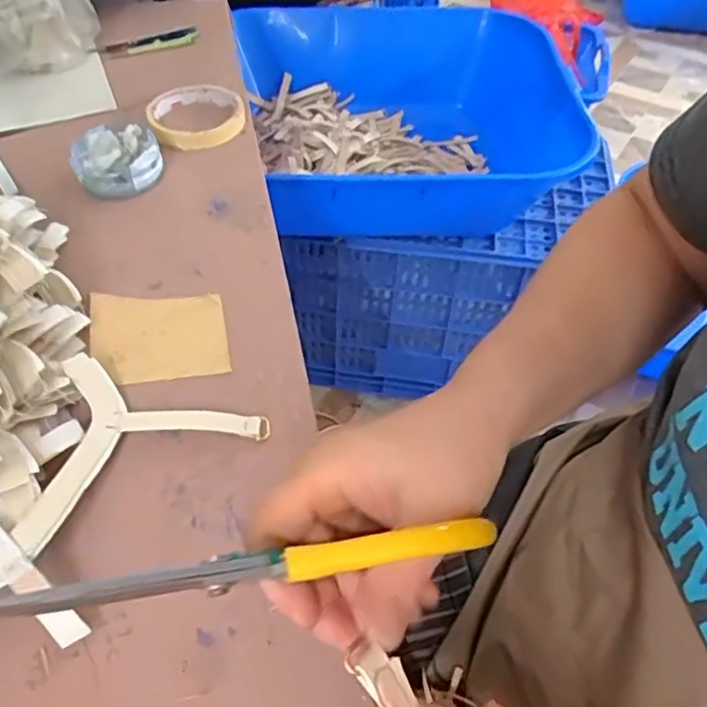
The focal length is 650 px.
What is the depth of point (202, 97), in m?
0.59
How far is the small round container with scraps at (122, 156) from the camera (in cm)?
54.5
